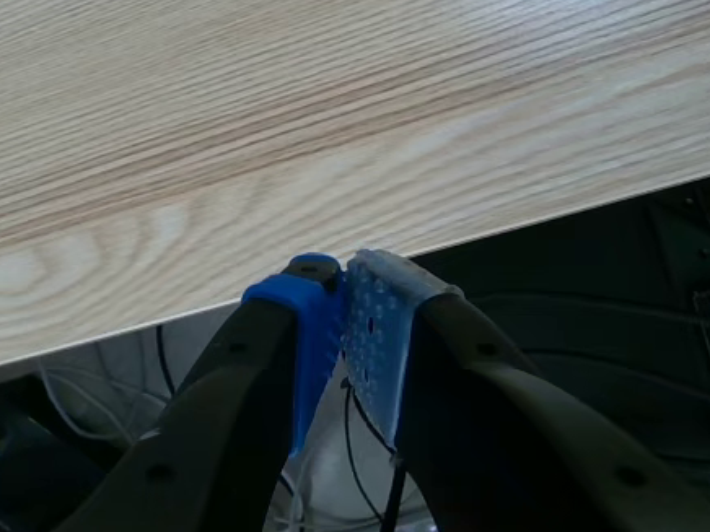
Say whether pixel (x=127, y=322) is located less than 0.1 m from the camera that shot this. No
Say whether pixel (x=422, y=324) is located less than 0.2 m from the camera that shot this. Yes
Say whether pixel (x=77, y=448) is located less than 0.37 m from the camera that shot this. No
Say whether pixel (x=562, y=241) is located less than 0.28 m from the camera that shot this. No
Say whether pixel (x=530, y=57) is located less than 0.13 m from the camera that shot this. No
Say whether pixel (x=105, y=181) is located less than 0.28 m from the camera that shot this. Yes
